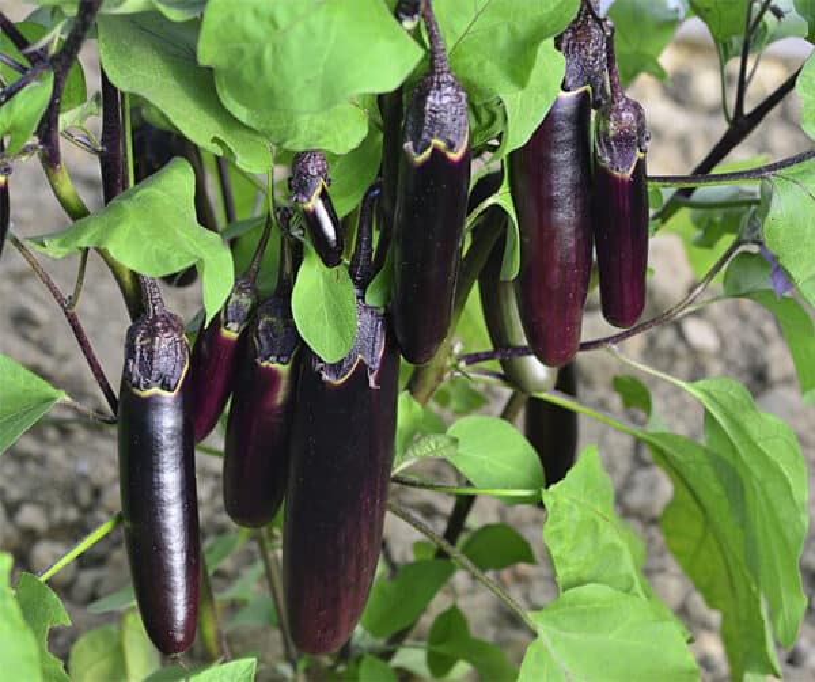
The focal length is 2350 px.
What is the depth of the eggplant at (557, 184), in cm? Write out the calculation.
Edge pixels: (584, 0), (550, 368)
Real size: about 14.9 cm
Size in the image = sqrt((584 - 550)^2 + (368 - 0)^2) = 370 px
Distance from the camera = focal length * real size / size in the image = 2350 * 14.9 / 370 = 94.6 cm
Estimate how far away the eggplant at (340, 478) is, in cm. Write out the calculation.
Edge pixels: (360, 301), (329, 655)
Real size: about 14.7 cm
Size in the image = sqrt((360 - 329)^2 + (655 - 301)^2) = 355 px
Distance from the camera = focal length * real size / size in the image = 2350 * 14.7 / 355 = 97.3 cm
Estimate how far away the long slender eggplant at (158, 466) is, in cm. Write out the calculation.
Edge pixels: (146, 278), (168, 655)
Real size: about 15.4 cm
Size in the image = sqrt((168 - 146)^2 + (655 - 278)^2) = 378 px
Distance from the camera = focal length * real size / size in the image = 2350 * 15.4 / 378 = 95.7 cm
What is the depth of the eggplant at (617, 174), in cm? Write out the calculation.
Edge pixels: (610, 21), (610, 324)
Real size: about 12.4 cm
Size in the image = 324 - 21 = 303 px
Distance from the camera = focal length * real size / size in the image = 2350 * 12.4 / 303 = 96.2 cm
